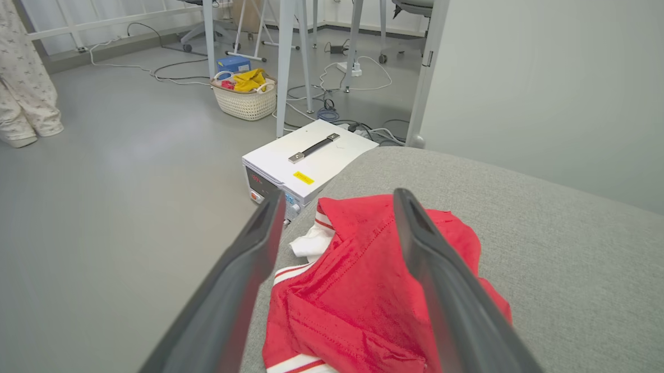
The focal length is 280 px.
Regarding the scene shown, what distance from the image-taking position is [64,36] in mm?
1826

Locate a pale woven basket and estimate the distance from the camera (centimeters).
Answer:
[244,100], 121.4 centimeters

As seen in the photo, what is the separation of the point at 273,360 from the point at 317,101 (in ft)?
4.647

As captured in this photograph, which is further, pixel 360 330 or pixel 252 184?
pixel 252 184

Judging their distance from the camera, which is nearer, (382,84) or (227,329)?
(227,329)

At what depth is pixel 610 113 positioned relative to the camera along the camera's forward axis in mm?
487

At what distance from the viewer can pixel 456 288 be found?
66mm

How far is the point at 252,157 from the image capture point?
2.512ft

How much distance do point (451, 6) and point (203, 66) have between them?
1910 millimetres

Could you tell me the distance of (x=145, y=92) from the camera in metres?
1.594

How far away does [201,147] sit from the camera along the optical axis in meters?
1.157

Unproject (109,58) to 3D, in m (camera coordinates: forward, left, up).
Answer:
(2.054, 1.766, 1.016)

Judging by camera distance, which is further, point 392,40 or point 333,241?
point 392,40

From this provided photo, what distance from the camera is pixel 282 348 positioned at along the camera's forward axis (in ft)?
0.721

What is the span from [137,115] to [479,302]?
67.52 inches

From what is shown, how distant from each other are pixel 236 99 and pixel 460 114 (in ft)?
3.161

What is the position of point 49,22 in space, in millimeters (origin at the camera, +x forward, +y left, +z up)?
(1726, 1964, 1140)

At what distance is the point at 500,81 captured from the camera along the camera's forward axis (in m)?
0.558
